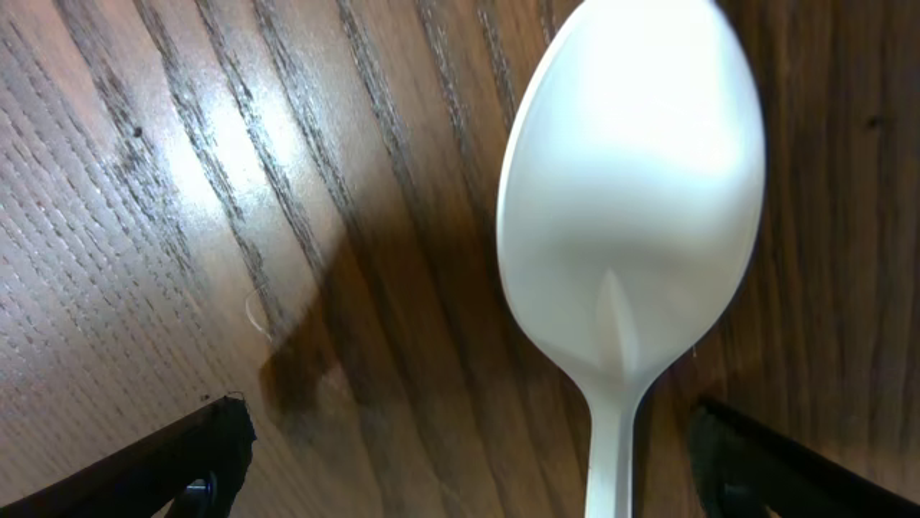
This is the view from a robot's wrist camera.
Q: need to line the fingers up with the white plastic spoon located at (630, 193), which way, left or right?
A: right
